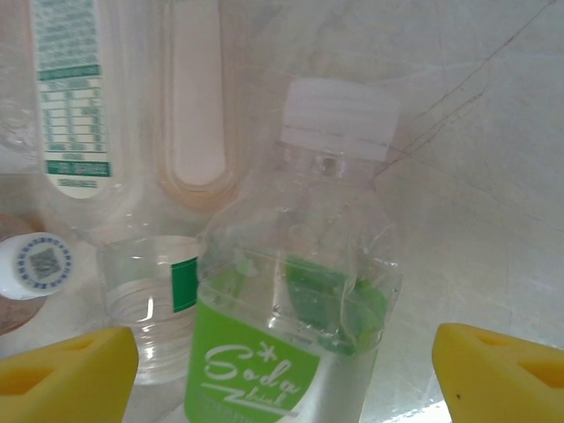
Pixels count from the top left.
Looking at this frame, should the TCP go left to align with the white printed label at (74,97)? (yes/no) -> yes
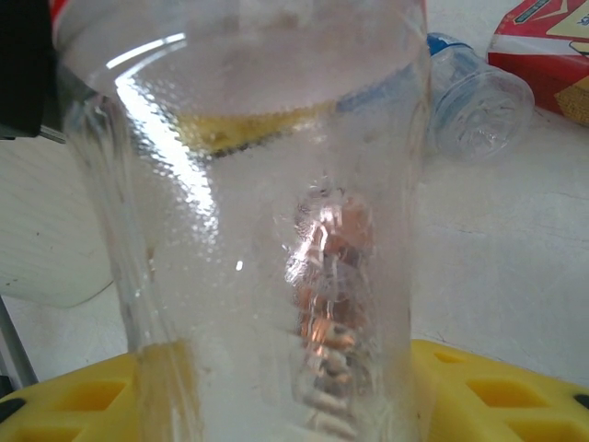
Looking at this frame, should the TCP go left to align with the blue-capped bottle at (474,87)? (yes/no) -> no
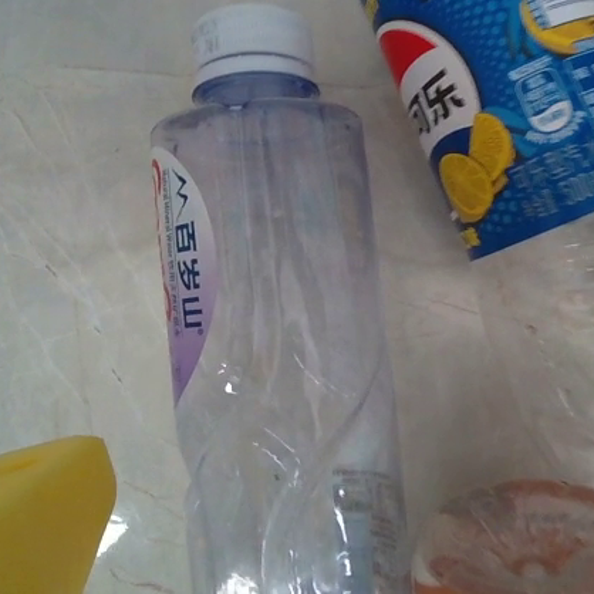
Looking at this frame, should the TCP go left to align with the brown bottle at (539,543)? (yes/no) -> no
